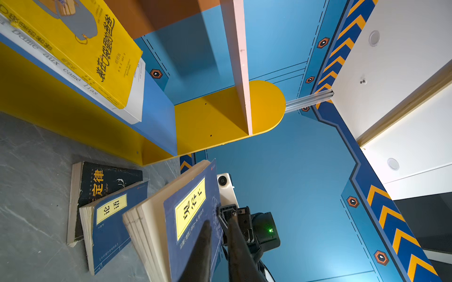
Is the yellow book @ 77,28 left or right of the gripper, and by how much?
Left: 19.8cm
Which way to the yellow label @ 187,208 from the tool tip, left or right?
Left
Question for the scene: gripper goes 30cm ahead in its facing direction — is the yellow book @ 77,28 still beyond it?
No
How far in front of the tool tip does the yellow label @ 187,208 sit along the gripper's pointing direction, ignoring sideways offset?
5.3cm
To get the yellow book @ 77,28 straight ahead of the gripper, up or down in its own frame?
Up
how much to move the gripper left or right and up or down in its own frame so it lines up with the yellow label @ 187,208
Left: 3.2cm / down: 4.3cm
